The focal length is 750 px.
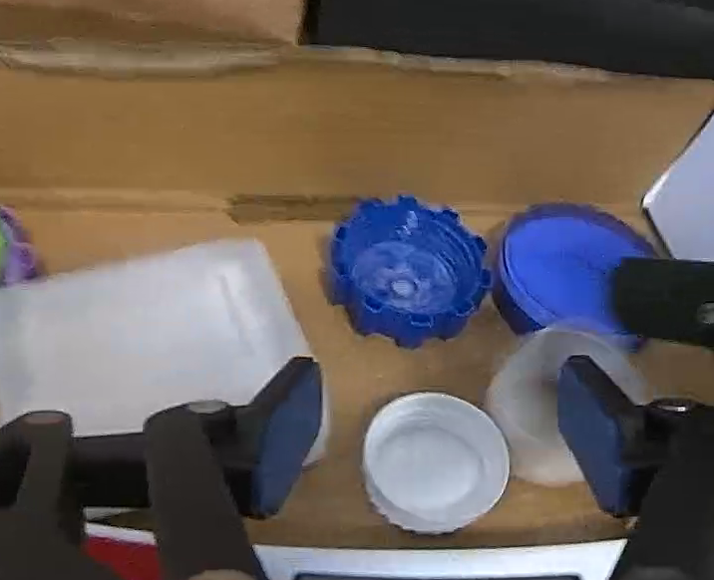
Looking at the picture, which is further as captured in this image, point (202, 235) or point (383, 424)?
point (202, 235)

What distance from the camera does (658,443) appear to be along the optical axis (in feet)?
0.32

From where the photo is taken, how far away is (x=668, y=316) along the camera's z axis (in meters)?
0.15

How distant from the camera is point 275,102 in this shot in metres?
0.24

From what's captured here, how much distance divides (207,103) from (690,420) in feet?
0.62

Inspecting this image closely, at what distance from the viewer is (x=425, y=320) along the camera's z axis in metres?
0.23

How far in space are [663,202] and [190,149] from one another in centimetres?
19.3

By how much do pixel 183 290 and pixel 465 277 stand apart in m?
0.10

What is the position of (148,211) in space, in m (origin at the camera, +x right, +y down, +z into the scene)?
(-0.076, -0.027, 0.263)

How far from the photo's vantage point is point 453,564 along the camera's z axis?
0.575 feet

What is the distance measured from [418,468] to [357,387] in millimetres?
41

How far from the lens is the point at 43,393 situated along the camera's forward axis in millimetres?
172

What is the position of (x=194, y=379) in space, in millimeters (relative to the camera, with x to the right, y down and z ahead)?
(-40, 23, 183)

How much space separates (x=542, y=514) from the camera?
21.0 centimetres

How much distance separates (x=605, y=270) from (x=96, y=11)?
273mm

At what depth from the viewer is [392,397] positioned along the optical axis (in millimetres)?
233

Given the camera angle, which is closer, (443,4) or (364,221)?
(364,221)

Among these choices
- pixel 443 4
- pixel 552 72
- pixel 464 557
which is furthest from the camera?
pixel 443 4

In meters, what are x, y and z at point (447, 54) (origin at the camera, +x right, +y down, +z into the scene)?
(0.042, -0.113, 0.344)

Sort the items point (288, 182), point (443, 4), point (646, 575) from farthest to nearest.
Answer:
point (443, 4)
point (288, 182)
point (646, 575)

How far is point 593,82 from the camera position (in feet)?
0.82
